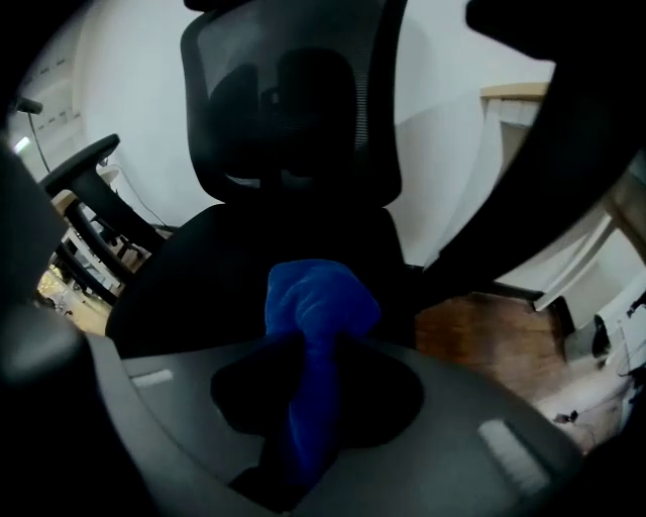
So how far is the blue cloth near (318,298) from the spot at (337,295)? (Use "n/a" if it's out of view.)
1.4 cm
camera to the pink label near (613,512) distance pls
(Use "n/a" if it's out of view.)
n/a
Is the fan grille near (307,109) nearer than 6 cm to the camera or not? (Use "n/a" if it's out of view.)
n/a
